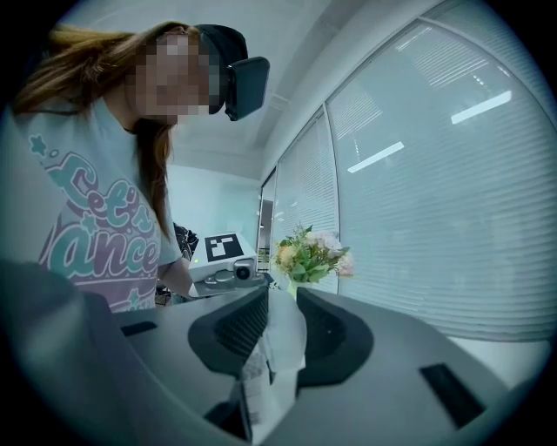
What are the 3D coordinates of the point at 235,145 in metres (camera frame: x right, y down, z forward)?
(-1.049, -1.736, 2.574)

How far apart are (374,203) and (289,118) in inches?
72.16

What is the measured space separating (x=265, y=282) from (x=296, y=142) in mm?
1627

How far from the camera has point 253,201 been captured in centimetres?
257.5

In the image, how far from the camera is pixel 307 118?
1159 millimetres

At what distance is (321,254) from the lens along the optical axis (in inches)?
12.38

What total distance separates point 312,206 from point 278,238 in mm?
691

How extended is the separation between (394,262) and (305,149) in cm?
118.2

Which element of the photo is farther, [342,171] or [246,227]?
[246,227]

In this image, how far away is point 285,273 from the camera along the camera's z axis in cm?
33.9

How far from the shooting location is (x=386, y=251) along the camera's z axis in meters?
0.454

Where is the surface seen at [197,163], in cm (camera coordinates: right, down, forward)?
(-176.6, -123.7, 229.6)

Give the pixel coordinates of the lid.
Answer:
(283,335)

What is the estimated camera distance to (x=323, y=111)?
0.948 meters

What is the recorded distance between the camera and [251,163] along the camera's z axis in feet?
8.695

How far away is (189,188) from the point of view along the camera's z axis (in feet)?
7.262

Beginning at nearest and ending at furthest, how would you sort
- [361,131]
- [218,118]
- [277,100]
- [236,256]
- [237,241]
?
[236,256], [237,241], [361,131], [277,100], [218,118]

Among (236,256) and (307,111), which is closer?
(236,256)
